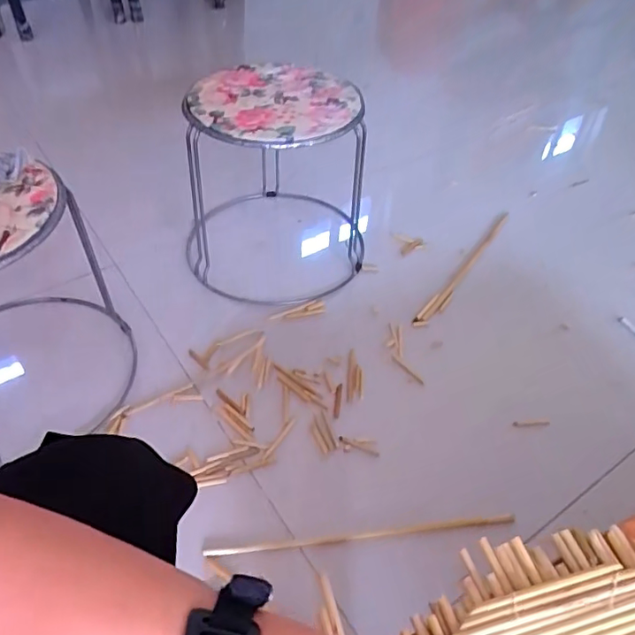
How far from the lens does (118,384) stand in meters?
1.057

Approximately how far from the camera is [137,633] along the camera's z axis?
0.820 ft

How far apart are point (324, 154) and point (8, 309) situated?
2.291ft

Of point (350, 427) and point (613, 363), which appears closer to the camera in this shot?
point (350, 427)

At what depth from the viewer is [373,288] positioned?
1020 millimetres

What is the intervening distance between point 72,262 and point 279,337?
0.406m

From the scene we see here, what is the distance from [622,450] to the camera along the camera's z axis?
814 millimetres

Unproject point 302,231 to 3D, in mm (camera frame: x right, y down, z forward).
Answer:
(-40, -221, 1396)

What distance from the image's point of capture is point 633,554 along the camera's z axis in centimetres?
45.3

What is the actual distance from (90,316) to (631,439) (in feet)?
3.017

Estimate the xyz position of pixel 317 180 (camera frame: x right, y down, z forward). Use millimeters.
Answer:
(-1, -323, 1288)

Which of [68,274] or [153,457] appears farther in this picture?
[68,274]

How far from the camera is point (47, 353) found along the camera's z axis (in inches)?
40.90

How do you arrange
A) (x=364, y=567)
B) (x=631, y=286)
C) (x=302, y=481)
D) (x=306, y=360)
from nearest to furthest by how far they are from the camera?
(x=364, y=567), (x=302, y=481), (x=306, y=360), (x=631, y=286)

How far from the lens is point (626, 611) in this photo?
41.5cm

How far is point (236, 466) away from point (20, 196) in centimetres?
44.2

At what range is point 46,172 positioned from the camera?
2.271 ft

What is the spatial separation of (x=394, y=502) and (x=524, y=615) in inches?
14.09

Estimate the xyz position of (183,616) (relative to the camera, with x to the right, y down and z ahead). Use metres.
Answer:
(-0.064, 0.143, 0.260)

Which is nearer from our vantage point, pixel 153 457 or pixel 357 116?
pixel 153 457

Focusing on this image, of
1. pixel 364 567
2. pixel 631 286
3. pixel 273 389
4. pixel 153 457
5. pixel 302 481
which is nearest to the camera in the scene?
pixel 153 457

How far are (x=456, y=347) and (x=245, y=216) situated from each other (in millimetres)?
634

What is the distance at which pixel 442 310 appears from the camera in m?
1.013
